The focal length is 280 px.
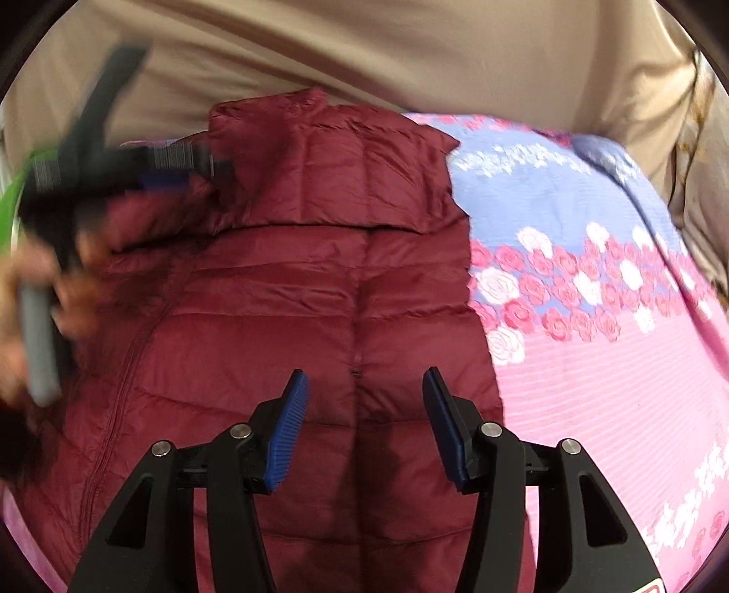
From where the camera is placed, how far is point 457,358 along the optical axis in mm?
162

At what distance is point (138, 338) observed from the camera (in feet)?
0.575

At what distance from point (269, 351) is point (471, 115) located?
0.471m

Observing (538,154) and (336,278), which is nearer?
(336,278)

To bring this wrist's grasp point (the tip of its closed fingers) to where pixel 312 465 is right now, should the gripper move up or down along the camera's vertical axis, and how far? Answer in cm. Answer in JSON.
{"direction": "down", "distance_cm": 4.3}

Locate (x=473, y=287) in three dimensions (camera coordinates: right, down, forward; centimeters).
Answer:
(8.9, -1.6, 22.0)

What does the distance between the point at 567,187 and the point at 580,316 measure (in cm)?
19.8

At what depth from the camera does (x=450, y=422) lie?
0.276 feet

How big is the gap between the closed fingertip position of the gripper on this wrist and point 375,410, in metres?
0.023

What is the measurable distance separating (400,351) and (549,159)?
374 mm

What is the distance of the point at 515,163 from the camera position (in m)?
0.307

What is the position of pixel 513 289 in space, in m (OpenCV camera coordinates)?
(0.127, -0.015, 0.219)

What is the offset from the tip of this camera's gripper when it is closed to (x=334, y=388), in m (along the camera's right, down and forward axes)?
(-0.018, 0.009, 0.022)

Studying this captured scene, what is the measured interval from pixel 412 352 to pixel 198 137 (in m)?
0.491

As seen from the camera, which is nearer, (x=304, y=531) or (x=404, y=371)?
(x=304, y=531)

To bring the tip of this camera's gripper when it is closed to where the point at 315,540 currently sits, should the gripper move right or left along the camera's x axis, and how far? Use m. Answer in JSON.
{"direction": "left", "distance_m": 0.025}

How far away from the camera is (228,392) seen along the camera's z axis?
15.1cm

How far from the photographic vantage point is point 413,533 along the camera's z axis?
0.326 feet

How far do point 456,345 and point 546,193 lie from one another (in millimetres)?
261

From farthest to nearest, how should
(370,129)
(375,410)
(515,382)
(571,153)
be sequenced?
(571,153) → (370,129) → (515,382) → (375,410)

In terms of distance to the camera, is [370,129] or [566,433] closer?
[566,433]

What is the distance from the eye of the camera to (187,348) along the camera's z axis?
0.554ft

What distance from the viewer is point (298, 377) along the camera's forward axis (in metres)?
0.116

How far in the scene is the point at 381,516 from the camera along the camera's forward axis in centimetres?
10.7

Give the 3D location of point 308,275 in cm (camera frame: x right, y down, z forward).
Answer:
(-4.3, -2.4, 20.9)

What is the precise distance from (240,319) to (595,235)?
1.251ft

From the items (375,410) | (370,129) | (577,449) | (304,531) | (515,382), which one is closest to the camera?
(577,449)
